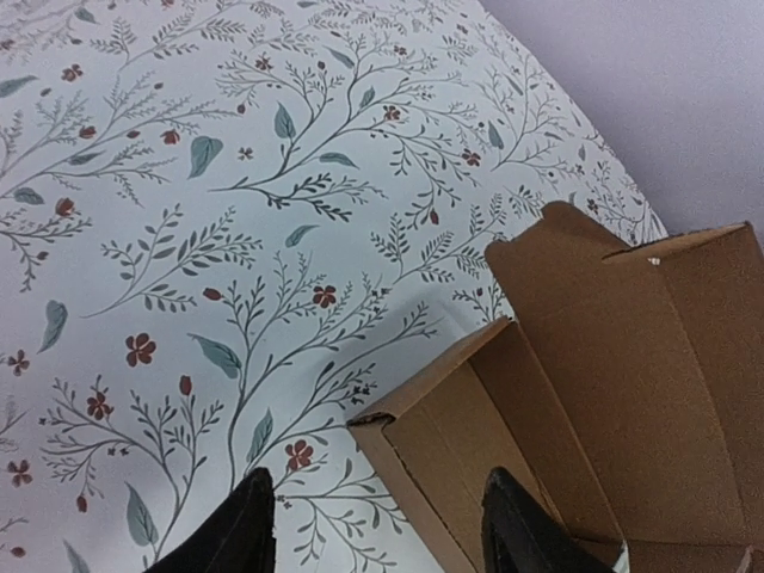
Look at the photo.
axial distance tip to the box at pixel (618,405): 0.070 meters
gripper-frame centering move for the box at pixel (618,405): right by 0.120 meters / down by 0.043 meters
